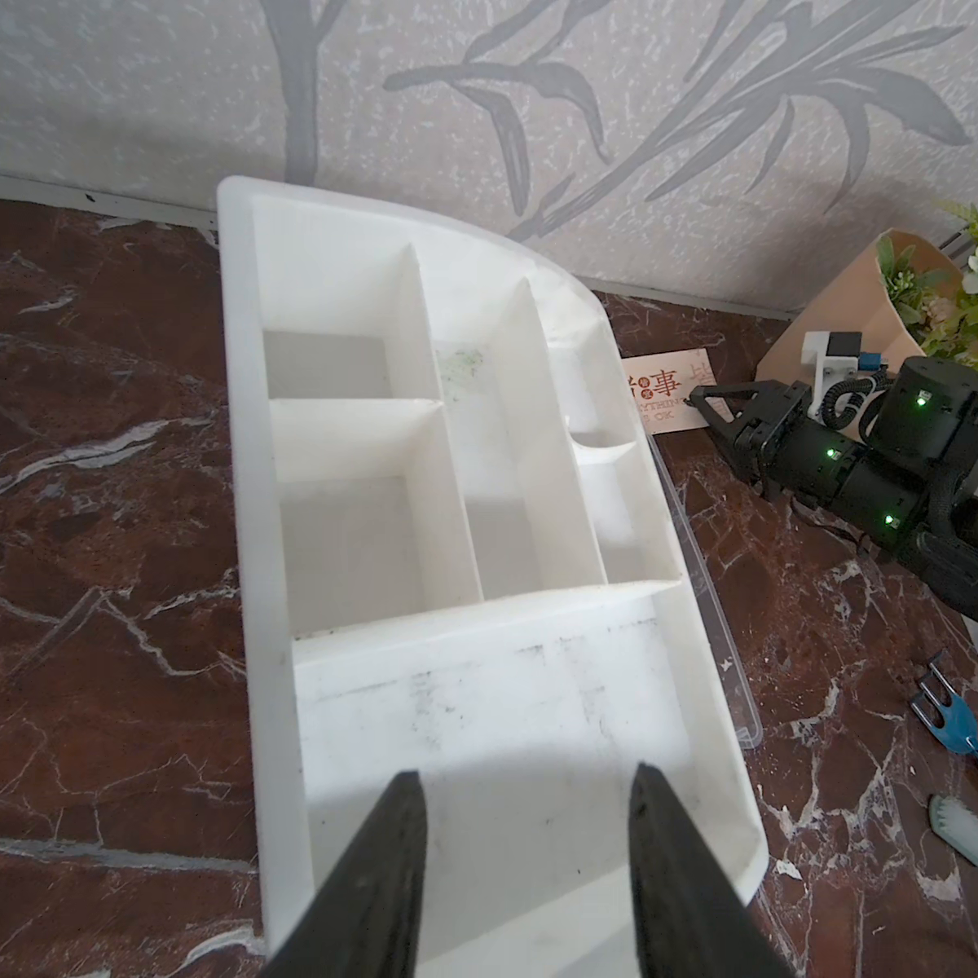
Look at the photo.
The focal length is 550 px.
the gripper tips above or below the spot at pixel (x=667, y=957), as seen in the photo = above
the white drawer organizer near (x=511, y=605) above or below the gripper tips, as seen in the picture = above
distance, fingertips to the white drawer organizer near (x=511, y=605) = 75 millimetres
